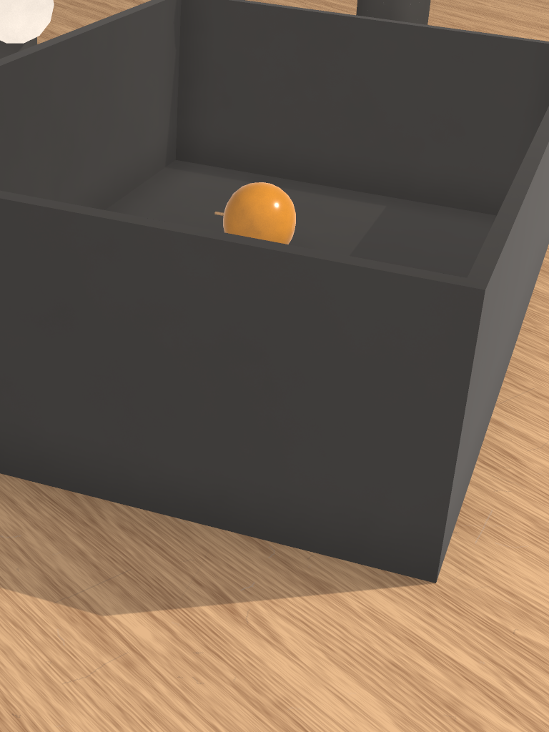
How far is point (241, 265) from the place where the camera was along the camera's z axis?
1.913 ft

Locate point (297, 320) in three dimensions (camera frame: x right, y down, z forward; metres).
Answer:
(0.011, -0.023, 0.587)

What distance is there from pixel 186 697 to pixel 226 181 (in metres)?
0.719

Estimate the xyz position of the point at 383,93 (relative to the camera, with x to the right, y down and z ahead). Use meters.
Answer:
(0.104, -0.260, 1.127)

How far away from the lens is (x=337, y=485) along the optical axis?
621 millimetres

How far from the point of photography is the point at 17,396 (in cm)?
66.2

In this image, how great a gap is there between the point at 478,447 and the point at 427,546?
130 millimetres

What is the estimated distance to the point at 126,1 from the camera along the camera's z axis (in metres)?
1.960

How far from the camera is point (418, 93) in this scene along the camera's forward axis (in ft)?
3.664

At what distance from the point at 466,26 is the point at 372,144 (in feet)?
3.064

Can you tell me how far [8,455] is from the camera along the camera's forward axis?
0.682 metres

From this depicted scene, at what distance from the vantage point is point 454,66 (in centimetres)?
109.6

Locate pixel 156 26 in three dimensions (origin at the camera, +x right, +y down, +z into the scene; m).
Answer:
(-0.110, -0.317, 1.105)

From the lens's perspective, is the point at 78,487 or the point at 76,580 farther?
the point at 78,487

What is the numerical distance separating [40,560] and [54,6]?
1448mm

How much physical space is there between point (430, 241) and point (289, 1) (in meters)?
1.137

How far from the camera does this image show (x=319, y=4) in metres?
2.061

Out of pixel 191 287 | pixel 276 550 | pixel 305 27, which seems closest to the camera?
pixel 191 287

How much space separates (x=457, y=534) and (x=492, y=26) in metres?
1.509

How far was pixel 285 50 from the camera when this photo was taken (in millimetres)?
1139

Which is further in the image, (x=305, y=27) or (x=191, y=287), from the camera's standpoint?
(x=305, y=27)

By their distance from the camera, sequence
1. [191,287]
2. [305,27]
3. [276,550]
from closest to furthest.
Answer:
[191,287]
[276,550]
[305,27]
